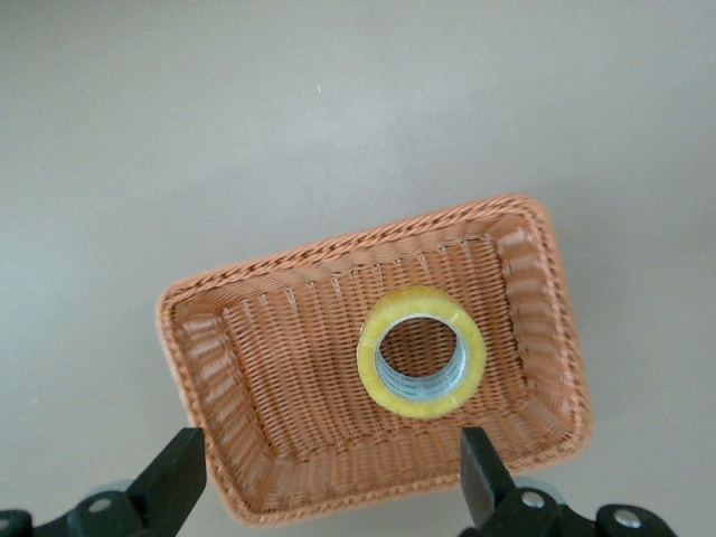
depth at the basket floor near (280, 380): 0.433 meters.
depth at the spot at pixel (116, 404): 0.444 meters.
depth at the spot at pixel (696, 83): 0.382 meters.
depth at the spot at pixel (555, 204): 0.402 meters.
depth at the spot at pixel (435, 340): 0.423 meters.
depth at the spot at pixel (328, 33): 0.384 meters.
